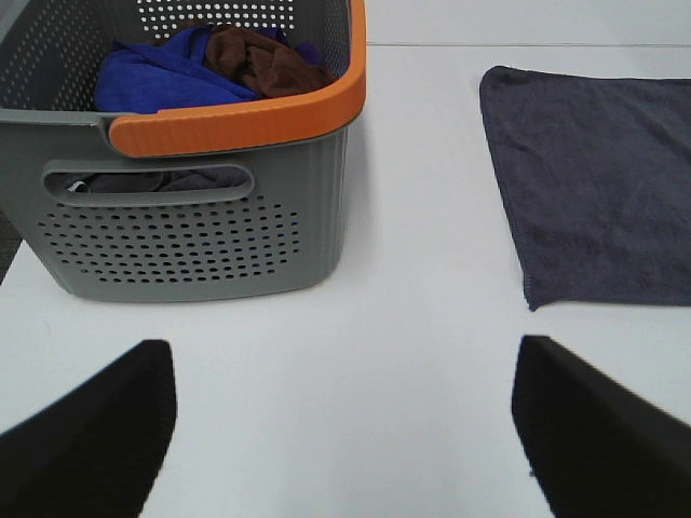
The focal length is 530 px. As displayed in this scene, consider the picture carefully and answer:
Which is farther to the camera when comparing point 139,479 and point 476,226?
point 476,226

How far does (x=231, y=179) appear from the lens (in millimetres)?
408

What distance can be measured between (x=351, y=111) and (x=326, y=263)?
156mm

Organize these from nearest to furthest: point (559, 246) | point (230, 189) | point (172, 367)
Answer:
point (172, 367), point (230, 189), point (559, 246)

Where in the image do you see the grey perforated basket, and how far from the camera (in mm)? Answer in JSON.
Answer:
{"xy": [194, 232], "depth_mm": 357}

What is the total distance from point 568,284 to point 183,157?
0.326m

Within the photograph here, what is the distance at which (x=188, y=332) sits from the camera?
0.414 meters

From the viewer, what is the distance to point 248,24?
0.615 meters

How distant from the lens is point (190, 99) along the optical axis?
50.4 centimetres

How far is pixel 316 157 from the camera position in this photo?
324 mm

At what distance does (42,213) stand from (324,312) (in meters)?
0.210

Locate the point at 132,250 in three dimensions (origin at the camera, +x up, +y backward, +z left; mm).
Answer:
(-11, -370, 146)

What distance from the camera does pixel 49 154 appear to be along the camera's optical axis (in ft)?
0.975

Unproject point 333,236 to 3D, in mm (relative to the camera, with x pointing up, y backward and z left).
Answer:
(-1, -413, 8)

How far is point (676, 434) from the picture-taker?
7.9 cm

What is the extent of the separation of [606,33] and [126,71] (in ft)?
2.023

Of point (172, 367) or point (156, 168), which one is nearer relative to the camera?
point (172, 367)

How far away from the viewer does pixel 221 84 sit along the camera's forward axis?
1.747 ft
